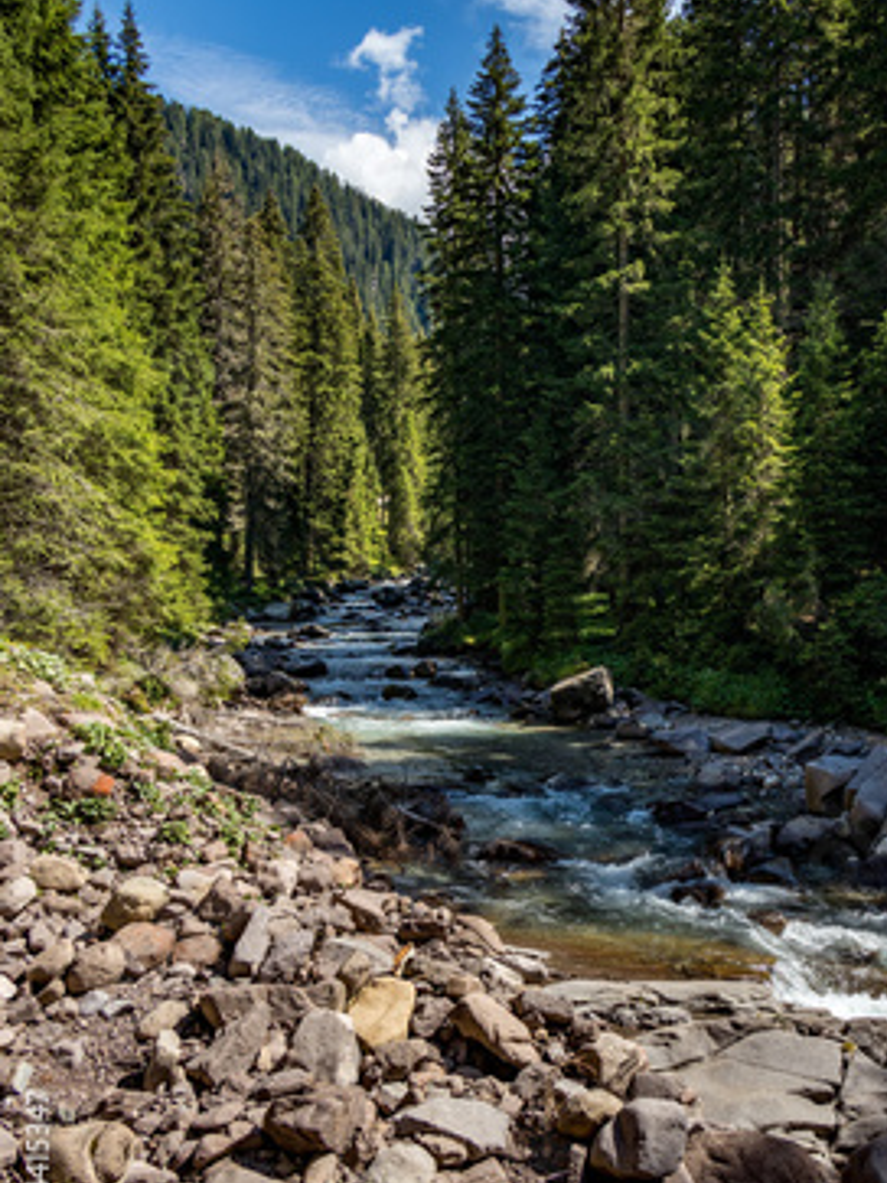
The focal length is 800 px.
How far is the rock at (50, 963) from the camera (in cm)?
465.4
